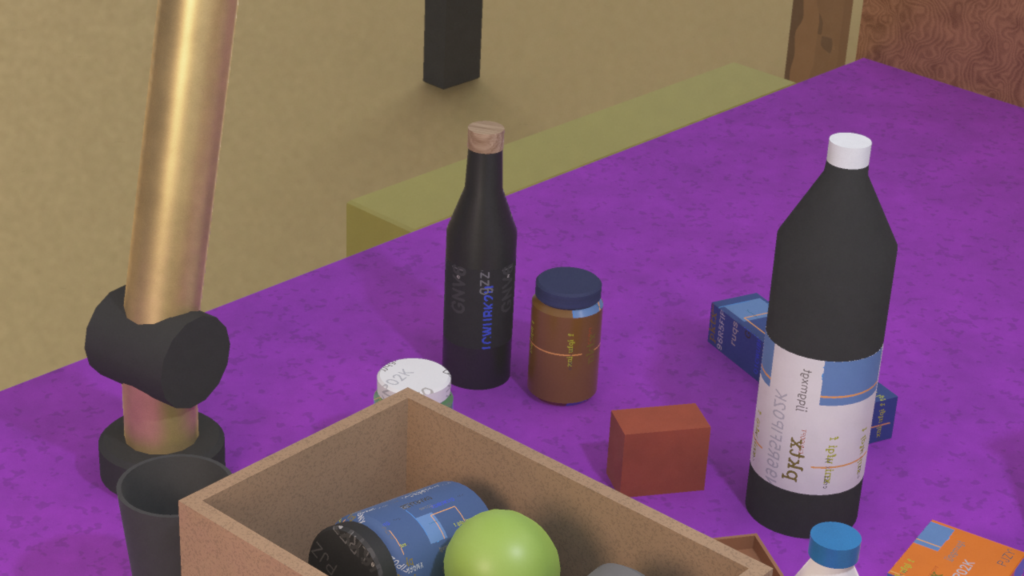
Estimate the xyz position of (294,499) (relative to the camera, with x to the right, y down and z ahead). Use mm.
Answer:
(-140, 136, 1217)

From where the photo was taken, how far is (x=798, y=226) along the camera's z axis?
4.466 ft

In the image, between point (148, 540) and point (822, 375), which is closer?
point (148, 540)

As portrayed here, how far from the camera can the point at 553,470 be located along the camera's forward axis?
1.200 m

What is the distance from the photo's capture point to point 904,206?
202.4cm

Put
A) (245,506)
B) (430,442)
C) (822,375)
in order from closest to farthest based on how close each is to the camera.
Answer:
(245,506)
(430,442)
(822,375)

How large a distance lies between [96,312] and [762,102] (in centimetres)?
108.9

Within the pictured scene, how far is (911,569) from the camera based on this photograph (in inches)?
53.72

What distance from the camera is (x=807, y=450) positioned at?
1.412 metres

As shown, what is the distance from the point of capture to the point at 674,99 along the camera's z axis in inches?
113.23

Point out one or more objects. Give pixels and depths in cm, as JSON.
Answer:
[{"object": "bottle", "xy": [822, 349], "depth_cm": 137.4}, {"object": "jar", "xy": [565, 336], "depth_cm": 157.5}]

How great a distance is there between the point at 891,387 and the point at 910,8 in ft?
2.806

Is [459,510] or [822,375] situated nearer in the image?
[459,510]

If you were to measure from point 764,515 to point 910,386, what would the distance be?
0.916 ft

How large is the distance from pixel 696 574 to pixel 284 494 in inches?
10.57

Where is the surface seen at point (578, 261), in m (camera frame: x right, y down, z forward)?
(0.066, -0.027, 1.868)

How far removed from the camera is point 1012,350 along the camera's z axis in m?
1.739

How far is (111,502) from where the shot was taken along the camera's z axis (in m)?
1.448
